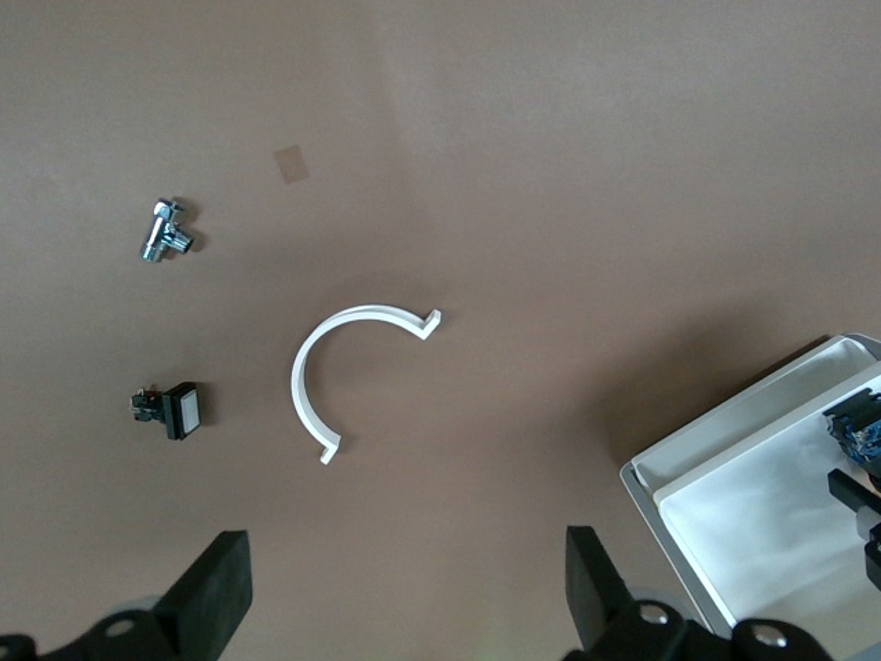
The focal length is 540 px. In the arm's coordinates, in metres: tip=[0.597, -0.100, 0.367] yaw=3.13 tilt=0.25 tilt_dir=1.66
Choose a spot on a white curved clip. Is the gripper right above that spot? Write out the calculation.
White curved clip: pixel (365, 313)
Going straight down, the gripper lands at: (423, 275)
Offset right in the picture ≈ -0.057 m
Offset up in the picture ≈ -0.033 m
Picture right, in the arm's axes = (cos(yaw), sin(yaw)) = (cos(3.13), sin(3.13)) = (-1.000, 0.012)
Picture up, in the arm's axes = (-sin(yaw), cos(yaw)) = (-0.012, -1.000)
Move = offset right · picture right + offset up · picture up = -0.057 · (-1.000, 0.012) + (-0.033) · (-0.012, -1.000) = (0.057, 0.032) m
New position = tip + move = (0.597, -0.100) + (0.057, 0.032) = (0.654, -0.068) m
Length of the move = √(0.057² + 0.032²) = 0.065 m
Lined up (within 0.02 m)? 0.065 ≥ 0.02, so no
